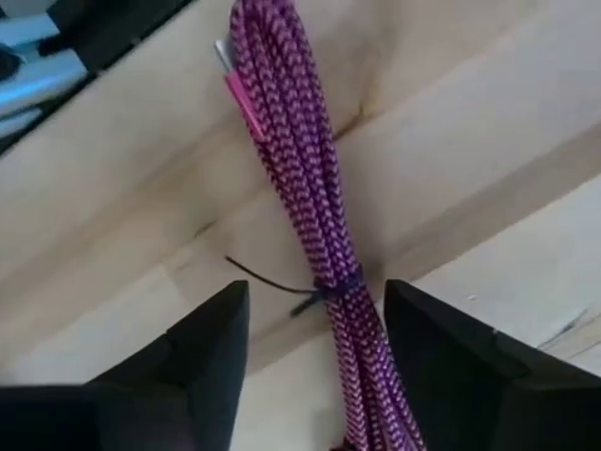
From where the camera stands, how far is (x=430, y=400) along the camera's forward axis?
0.081 metres

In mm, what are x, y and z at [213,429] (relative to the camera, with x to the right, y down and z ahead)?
(-15, 36, 71)

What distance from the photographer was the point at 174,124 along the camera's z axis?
0.365ft

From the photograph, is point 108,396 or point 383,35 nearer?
point 108,396

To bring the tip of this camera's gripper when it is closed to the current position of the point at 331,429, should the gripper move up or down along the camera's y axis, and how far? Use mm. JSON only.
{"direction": "down", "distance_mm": 46}

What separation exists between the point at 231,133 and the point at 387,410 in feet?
0.288

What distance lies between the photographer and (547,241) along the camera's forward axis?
0.373 ft

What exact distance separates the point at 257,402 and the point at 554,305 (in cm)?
9.3

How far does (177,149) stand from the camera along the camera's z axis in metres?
0.113

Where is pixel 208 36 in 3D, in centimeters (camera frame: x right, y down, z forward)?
(-2.4, -5.0, 10.6)

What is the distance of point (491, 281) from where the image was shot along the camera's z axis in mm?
117

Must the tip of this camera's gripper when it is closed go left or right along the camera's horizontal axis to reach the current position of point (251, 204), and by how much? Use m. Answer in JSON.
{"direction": "left", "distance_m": 0.021}

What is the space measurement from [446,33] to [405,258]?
6.0 centimetres

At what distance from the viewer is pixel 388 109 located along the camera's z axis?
10.9cm

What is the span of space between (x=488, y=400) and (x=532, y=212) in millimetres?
68

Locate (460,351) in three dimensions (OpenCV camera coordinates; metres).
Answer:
(0.027, 0.021, 0.070)

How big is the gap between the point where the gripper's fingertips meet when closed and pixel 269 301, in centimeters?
2.0

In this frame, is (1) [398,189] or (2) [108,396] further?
(1) [398,189]

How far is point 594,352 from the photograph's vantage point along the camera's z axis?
0.392ft

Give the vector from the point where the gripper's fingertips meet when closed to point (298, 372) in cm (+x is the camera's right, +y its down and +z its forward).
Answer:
(-0.7, 2.7, 1.6)

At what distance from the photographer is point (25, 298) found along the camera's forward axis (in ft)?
0.409

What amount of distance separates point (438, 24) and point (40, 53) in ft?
0.342

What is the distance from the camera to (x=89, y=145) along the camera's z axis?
0.114 meters

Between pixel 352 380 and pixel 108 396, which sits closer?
pixel 108 396

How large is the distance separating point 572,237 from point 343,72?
77 millimetres
